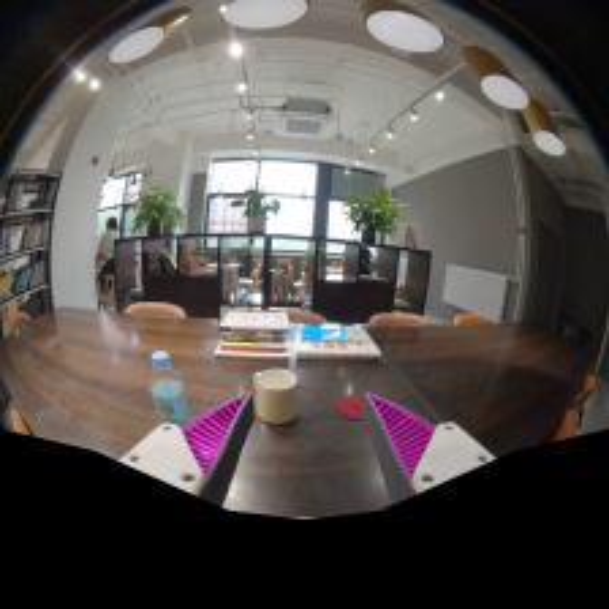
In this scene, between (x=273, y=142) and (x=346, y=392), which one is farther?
(x=273, y=142)

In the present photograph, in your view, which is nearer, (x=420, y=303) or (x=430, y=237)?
(x=420, y=303)

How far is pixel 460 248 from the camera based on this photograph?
3.46 meters

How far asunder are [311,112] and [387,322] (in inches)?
125.95

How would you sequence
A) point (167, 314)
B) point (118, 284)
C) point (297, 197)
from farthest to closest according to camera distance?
1. point (297, 197)
2. point (118, 284)
3. point (167, 314)

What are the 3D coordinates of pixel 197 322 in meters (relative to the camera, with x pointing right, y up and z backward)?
(-0.491, -0.084, -1.003)

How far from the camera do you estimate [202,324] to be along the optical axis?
973mm

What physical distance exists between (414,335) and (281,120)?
360.8 cm

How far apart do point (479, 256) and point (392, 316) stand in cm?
304.9

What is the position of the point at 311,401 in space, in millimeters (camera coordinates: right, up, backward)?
(14, -230, -531)

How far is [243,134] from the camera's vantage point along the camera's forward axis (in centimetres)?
486.7

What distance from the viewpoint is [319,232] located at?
244.55 inches

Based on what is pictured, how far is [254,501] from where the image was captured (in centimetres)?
25.0

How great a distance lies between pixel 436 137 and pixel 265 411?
5442mm

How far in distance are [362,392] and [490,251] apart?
142.15 inches

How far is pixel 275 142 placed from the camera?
16.499 ft

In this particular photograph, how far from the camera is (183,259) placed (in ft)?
5.74

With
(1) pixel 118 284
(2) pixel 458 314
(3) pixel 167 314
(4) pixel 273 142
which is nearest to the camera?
(3) pixel 167 314

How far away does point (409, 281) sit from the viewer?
2.33m

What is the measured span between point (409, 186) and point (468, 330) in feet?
17.32

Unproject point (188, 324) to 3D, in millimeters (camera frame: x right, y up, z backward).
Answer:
(-514, -93, -962)

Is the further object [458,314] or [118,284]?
[458,314]

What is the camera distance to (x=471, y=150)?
271.2 cm
